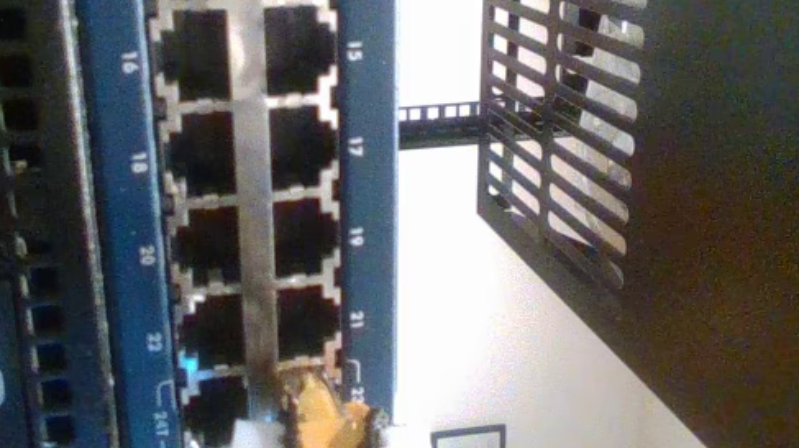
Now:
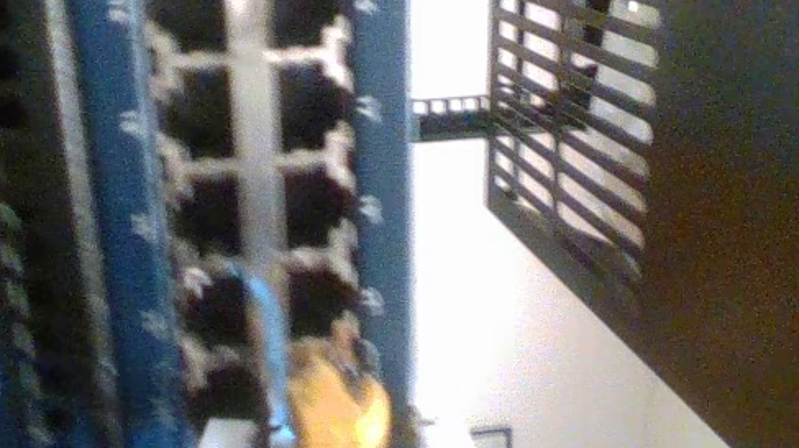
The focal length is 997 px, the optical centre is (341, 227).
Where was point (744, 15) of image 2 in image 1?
[724, 38]
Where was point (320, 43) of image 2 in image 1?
[315, 90]
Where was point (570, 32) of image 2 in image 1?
[560, 47]
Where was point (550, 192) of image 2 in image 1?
[539, 201]
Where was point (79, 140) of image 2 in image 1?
[92, 180]
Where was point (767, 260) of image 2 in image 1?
[744, 274]
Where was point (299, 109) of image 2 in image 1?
[295, 149]
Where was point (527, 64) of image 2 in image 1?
[518, 77]
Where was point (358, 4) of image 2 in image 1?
[349, 55]
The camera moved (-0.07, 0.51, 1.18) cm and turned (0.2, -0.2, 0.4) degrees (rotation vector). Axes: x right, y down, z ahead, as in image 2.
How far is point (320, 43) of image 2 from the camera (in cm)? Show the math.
In image 1: (315, 90)
Lens distortion: small
With the camera's turn undone = (315, 90) rotated by (-0.2, 0.2, -0.4) degrees = (318, 94)
Disparity in y = 94 - 43 = 51 px
Pixels from centre = 94 - 227 = -133 px
Depth = (focal length * move down - pixels from centre * move ahead) / disparity = (997 * 0.51 - (-133) * 1.18) / 51 = (508.47 - (-156.94)) / 51 = 665.41 / 51 = 13.0 cm
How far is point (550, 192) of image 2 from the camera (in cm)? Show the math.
In image 1: (539, 201)
Lens distortion: small
With the camera's turn undone = (539, 201) rotated by (-0.2, 0.2, -0.4) degrees = (542, 203)
Disparity in y = 203 - 192 = 11 px
Pixels from centre = 203 - 227 = -24 px
Depth = (focal length * move down - pixels from centre * move ahead) / disparity = (997 * 0.51 - (-24) * 1.18) / 11 = (508.47 - (-28.32)) / 11 = 536.79 / 11 = 48.8 cm
